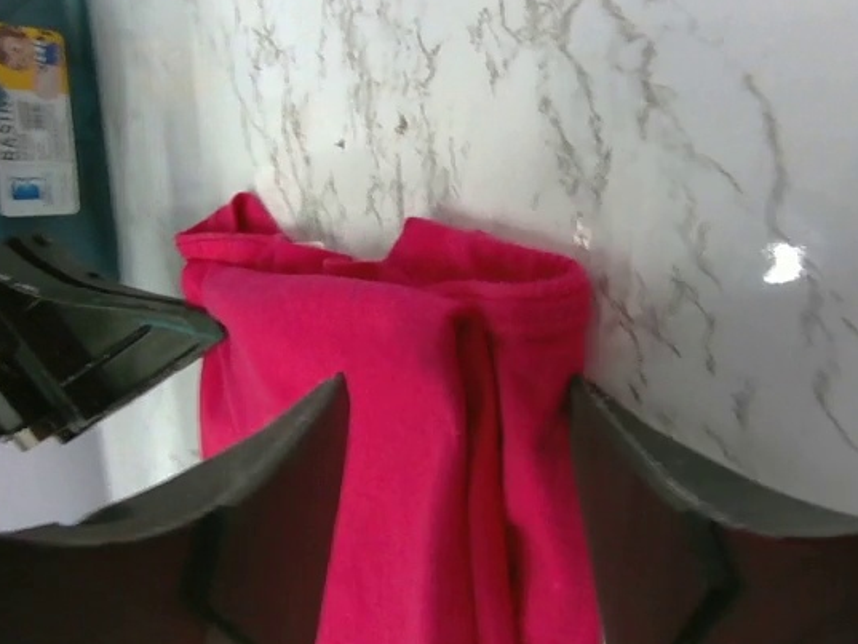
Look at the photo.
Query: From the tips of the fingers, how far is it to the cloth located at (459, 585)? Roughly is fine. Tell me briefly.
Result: From the fingertips, the distance to the cloth located at (459, 585) comes to 6cm.
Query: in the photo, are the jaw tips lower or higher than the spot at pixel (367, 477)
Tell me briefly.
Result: The jaw tips are higher in the photo.
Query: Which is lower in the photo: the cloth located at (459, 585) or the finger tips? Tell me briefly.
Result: The cloth located at (459, 585) is lower in the photo.
